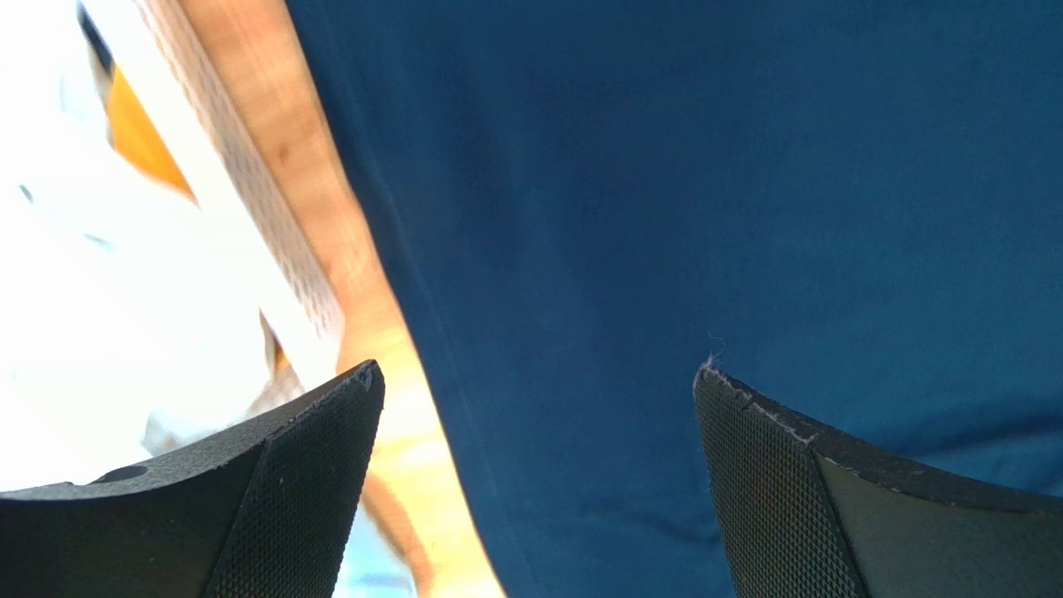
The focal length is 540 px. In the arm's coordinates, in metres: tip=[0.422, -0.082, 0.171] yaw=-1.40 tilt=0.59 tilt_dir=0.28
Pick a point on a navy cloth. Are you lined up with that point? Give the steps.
Navy cloth: at (677, 181)
Spot straight below the gripper: (559, 257)
Offset right in the image ≈ 0.061 m
Offset up in the image ≈ 0.043 m
Image right, in the arm's axes = (cos(yaw), sin(yaw)) = (cos(-1.40), sin(-1.40)) = (0.170, -0.985)
Image up, in the arm's axes = (-sin(yaw), cos(yaw)) = (0.985, 0.170)
Move = offset right · image right + offset up · image up = 0.061 · (0.170, -0.985) + 0.043 · (0.985, 0.170) = (0.053, -0.053) m
Target = tip + move = (0.422, -0.082) + (0.053, -0.053) = (0.475, -0.135) m
Length of the move = √(0.053² + (-0.053)²) = 0.075 m
Lined up (within 0.02 m)? 0.075 ≥ 0.02, so no
